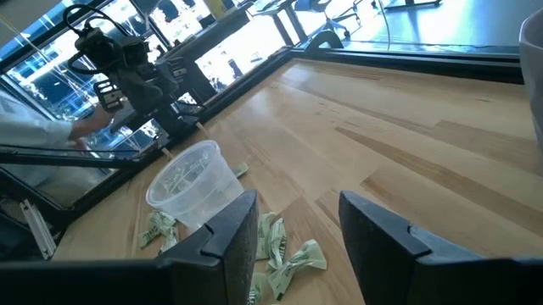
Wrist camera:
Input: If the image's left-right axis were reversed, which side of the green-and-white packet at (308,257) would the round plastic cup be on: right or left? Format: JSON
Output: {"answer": "right"}
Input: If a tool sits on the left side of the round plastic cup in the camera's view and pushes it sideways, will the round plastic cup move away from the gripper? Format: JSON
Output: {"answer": "no"}
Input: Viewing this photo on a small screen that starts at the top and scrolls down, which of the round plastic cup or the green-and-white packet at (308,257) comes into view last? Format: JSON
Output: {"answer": "the green-and-white packet"}
